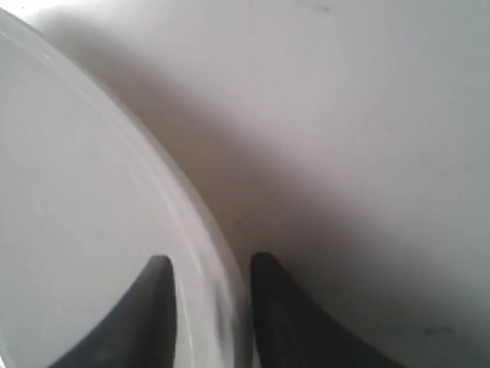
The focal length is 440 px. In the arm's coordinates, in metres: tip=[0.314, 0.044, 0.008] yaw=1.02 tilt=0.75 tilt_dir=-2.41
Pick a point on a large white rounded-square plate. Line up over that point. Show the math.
Large white rounded-square plate: at (54, 224)
Going straight down, the gripper lands at: (241, 301)
Error right in the image ≈ -0.102 m
Error up in the image ≈ 0.007 m
Image right, in the arm's axes = (cos(yaw), sin(yaw)) = (cos(1.02), sin(1.02)) = (0.523, 0.852)
Image up, in the arm's axes = (-sin(yaw), cos(yaw)) = (-0.852, 0.523)
Move = error right · image right + error up · image up = -0.102 · (0.523, 0.852) + 0.007 · (-0.852, 0.523) = (-0.059, -0.083) m
New position = tip + move = (0.314, 0.044) + (-0.059, -0.083) = (0.255, -0.039) m
Length of the move = √((-0.059)² + (-0.083)²) = 0.102 m
Lined up to begin with (within 0.02 m)? 0.102 ≥ 0.02, so no
